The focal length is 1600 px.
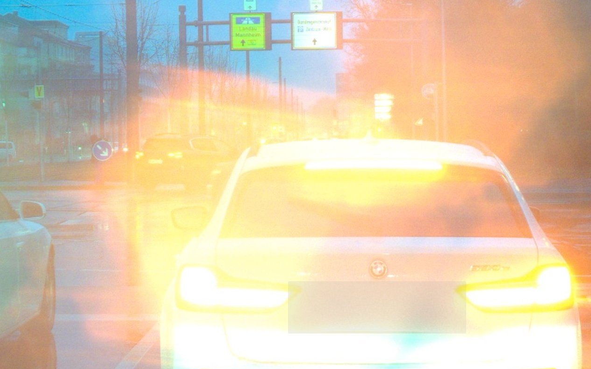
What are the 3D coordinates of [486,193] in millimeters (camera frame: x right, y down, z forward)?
(740, 33, 6200)

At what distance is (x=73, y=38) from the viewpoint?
48142 millimetres

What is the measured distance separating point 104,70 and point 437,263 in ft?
154

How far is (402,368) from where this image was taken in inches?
244

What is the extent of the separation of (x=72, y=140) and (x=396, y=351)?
42728mm

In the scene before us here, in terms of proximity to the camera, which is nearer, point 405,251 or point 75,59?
point 405,251

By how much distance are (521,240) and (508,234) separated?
7cm

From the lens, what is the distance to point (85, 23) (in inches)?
1896

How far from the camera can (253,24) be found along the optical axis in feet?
238

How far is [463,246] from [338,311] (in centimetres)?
55

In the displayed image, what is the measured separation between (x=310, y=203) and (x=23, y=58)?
47.1 meters

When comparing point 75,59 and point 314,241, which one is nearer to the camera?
point 314,241

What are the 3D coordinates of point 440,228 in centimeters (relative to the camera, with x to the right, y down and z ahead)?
(57, 17, 626)

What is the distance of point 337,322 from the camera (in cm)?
620

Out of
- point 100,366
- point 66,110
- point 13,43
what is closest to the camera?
point 100,366

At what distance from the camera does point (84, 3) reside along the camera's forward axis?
4816 centimetres

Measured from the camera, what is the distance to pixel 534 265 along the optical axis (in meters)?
6.25

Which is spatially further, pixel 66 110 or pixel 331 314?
pixel 66 110

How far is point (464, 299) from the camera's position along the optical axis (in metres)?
6.25

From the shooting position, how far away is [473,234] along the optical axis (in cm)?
621

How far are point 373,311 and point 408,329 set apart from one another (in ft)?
0.50

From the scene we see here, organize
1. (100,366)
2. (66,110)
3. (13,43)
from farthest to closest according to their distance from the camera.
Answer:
(13,43) → (66,110) → (100,366)

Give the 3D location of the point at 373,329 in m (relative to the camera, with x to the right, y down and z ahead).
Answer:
(0.30, 0.56, 6.19)
